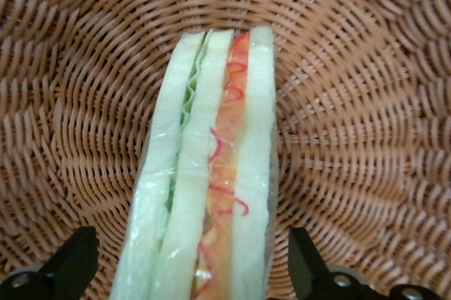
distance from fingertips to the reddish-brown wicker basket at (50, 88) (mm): 122
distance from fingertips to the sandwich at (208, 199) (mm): 54
